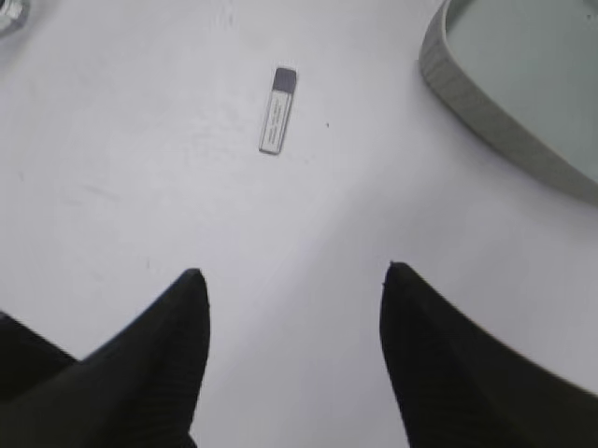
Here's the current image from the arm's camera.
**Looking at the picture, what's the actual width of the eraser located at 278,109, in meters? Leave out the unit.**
0.018

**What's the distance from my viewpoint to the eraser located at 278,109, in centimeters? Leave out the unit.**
33.2

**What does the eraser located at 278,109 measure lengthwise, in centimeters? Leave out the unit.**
6.3

